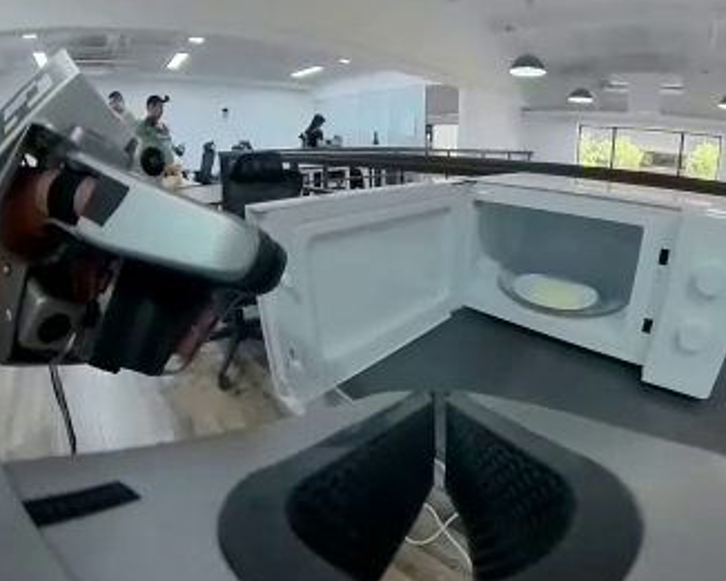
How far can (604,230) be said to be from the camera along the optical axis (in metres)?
0.50

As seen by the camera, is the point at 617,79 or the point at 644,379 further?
the point at 617,79

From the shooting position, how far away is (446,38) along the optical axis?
391.1cm

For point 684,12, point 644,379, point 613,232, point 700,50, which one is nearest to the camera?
point 644,379

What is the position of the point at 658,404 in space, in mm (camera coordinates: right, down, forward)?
(384, 173, 347)

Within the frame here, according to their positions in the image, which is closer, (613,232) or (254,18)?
(613,232)

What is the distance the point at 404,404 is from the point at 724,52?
256.03 inches

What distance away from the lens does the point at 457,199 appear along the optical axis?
0.52m

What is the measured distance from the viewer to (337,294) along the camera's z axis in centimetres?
43.5

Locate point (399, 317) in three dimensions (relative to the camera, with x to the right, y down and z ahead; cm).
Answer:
(5.6, 4.3, 53.2)

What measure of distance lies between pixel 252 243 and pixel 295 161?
1.93 metres

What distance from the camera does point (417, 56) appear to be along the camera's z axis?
3.85 meters

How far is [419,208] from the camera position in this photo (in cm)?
47.5

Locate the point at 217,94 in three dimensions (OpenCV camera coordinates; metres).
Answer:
(-2.372, -2.889, 4.624)

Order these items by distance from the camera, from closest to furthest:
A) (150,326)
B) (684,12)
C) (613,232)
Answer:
(150,326)
(613,232)
(684,12)

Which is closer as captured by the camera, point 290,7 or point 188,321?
point 188,321

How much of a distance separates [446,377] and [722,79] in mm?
6927

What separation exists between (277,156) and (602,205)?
181.1cm

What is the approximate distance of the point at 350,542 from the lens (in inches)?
3.32

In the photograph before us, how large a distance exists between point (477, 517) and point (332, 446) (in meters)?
0.06

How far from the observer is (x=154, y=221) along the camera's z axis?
13.0 cm

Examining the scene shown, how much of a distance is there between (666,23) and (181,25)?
19.636 feet

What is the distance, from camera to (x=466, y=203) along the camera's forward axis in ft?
1.77
